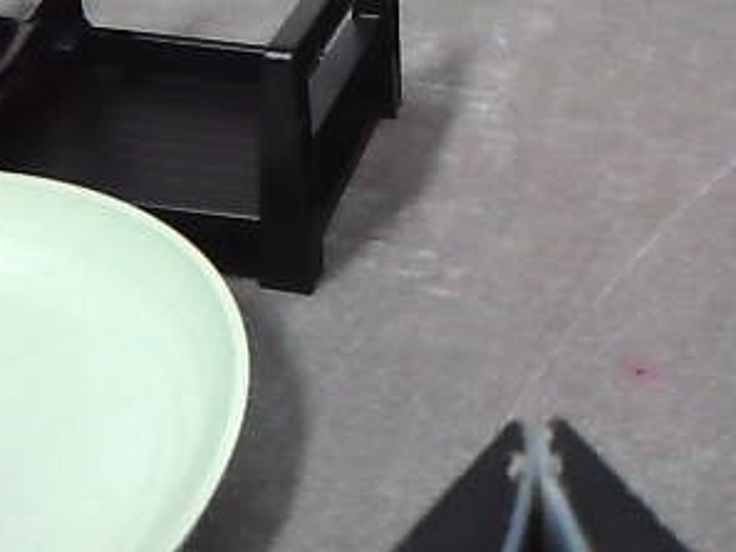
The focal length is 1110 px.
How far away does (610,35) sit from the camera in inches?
18.38

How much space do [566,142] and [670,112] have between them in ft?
0.16

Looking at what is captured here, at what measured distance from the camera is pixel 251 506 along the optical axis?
0.908 ft

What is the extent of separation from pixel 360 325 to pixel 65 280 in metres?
0.08

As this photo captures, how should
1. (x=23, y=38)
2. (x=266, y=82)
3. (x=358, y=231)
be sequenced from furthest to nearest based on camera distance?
(x=23, y=38), (x=358, y=231), (x=266, y=82)

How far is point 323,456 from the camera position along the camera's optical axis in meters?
0.29

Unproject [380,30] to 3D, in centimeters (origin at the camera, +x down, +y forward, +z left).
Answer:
(-8.7, 39.5, -0.4)

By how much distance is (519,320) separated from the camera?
1.062 ft

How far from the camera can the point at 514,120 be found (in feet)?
1.36

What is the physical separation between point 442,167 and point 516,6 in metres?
0.14

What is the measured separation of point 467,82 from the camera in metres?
0.44

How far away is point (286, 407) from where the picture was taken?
303mm

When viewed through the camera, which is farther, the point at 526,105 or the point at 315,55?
the point at 526,105

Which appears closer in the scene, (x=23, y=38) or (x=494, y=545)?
(x=494, y=545)

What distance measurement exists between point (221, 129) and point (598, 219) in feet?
0.45

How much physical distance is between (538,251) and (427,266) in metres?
0.04

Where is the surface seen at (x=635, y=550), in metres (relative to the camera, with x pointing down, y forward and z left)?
(0.024, 0.095, -0.023)

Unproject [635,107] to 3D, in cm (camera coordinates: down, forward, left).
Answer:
(-6.5, 41.8, -10.2)

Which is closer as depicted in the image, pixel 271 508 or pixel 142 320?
pixel 271 508

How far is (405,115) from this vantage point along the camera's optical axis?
42.1 centimetres

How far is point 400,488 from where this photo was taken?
0.28 meters

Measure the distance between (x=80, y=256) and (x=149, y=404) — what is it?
5.5cm

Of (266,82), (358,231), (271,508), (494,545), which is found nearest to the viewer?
(494,545)
